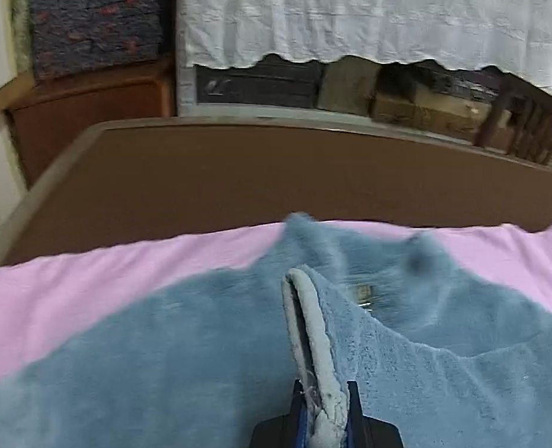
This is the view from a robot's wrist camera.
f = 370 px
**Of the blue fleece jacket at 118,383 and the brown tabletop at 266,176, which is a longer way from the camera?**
brown tabletop

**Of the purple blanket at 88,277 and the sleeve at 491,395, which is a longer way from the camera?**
purple blanket

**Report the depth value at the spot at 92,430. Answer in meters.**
0.154

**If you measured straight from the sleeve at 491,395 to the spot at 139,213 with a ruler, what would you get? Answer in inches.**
12.8

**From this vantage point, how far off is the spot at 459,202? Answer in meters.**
0.384

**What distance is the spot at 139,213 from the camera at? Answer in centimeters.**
33.3

